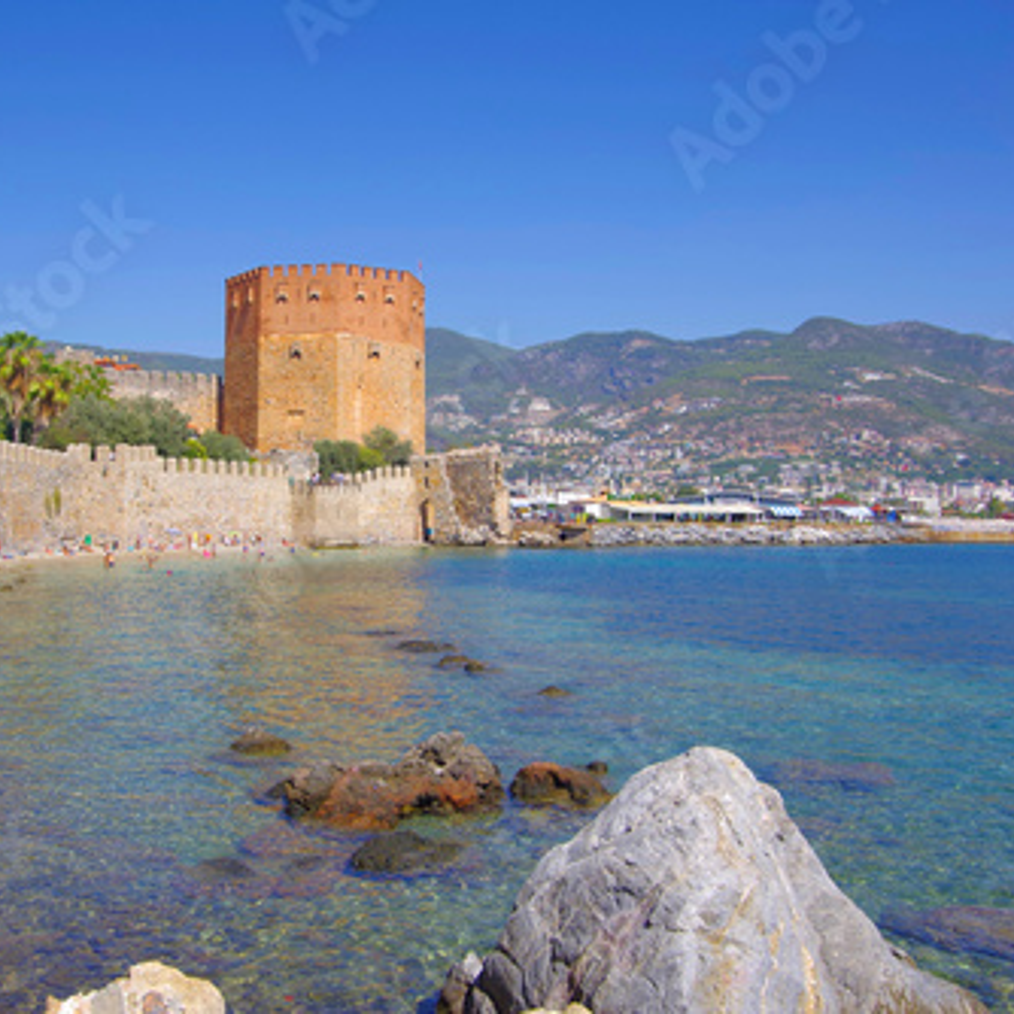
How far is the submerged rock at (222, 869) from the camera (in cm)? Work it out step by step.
Edges: (197, 869), (253, 870)
Physical size ≈ 32.4 cm
Apparent size = √((253 − 197)² + (870 − 869)²) = 56 px
Focal length ≈ 1090 px
Depth = focal length × physical size ÷ apparent size = 1090 × 32.4 ÷ 56 = 630.6 cm
